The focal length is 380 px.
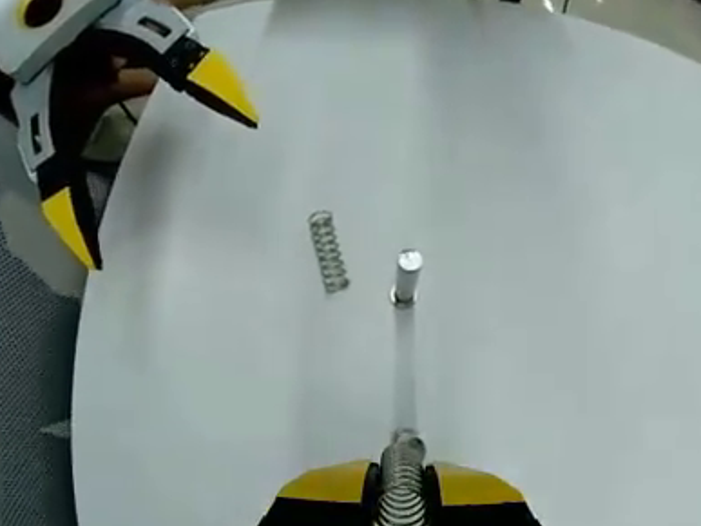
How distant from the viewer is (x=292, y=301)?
238 millimetres

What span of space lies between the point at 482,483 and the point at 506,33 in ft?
1.402

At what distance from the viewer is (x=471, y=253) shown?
0.244 m

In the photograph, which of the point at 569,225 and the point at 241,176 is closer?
the point at 569,225

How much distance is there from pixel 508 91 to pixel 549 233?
0.482ft

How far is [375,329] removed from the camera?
0.228 metres

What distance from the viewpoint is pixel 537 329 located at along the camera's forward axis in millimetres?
221

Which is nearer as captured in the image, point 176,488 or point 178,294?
point 176,488

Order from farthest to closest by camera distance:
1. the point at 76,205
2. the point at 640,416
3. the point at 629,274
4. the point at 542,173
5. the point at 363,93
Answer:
the point at 363,93 > the point at 542,173 > the point at 629,274 > the point at 640,416 > the point at 76,205

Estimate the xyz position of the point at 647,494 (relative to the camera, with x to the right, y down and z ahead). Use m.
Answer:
(0.200, 0.155, 0.167)

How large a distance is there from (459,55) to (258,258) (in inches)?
10.56

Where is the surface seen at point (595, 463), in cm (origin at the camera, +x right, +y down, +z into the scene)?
(15.3, 12.6, 18.3)

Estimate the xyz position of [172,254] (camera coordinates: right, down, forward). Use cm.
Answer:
(-12.9, -0.8, 25.8)

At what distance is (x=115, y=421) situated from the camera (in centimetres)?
21.4

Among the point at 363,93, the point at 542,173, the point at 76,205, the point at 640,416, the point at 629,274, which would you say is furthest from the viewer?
the point at 363,93

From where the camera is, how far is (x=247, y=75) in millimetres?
329

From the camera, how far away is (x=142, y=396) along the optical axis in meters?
0.220

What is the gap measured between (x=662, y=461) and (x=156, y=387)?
1.160ft

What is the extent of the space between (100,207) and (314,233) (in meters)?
0.204

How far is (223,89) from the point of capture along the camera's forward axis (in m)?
0.174

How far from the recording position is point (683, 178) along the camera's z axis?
26.3 centimetres

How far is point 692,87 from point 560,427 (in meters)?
0.497

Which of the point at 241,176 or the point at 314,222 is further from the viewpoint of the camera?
the point at 241,176
